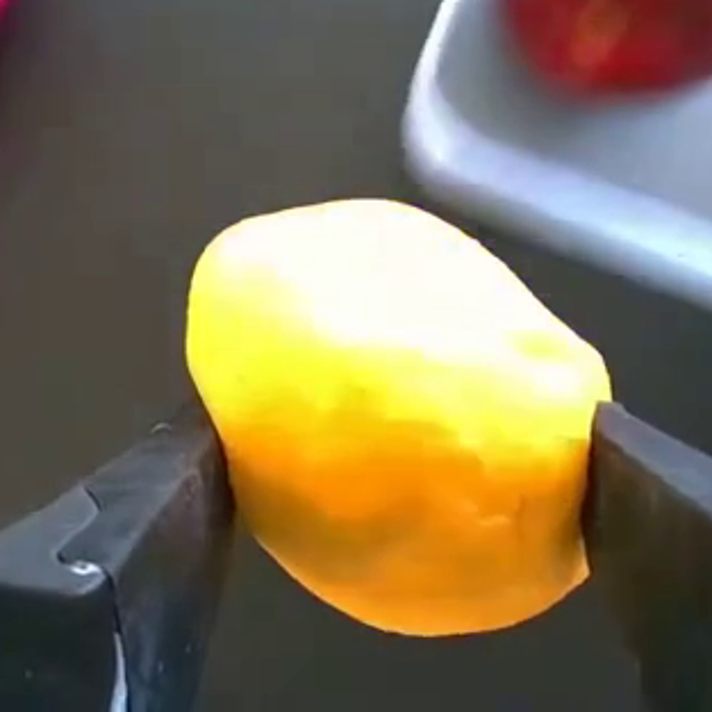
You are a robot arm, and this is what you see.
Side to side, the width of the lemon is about 1.9 inches.
